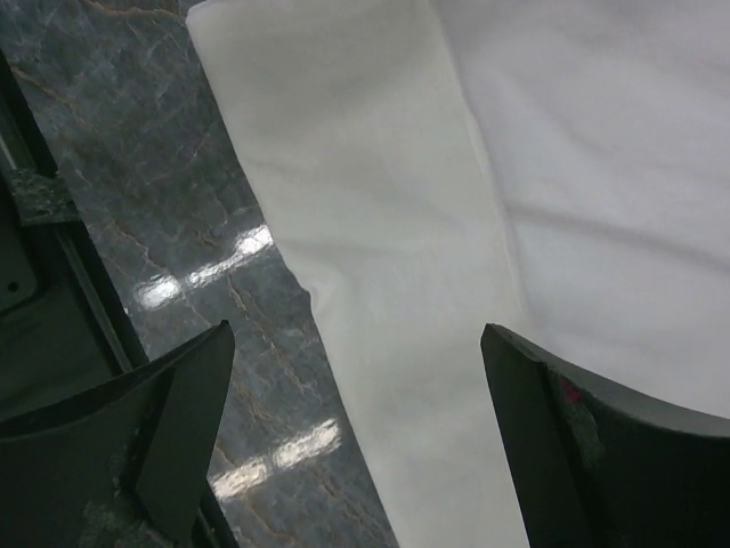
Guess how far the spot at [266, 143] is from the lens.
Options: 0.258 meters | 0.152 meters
0.258 meters
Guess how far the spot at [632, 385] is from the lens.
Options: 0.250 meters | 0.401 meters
0.250 meters
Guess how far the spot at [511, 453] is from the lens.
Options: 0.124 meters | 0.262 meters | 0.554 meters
0.124 meters
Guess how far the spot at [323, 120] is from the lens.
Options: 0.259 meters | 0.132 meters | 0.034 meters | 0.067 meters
0.259 meters
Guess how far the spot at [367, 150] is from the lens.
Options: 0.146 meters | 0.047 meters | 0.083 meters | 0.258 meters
0.258 meters
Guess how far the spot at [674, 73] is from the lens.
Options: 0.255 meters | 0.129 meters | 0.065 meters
0.255 meters
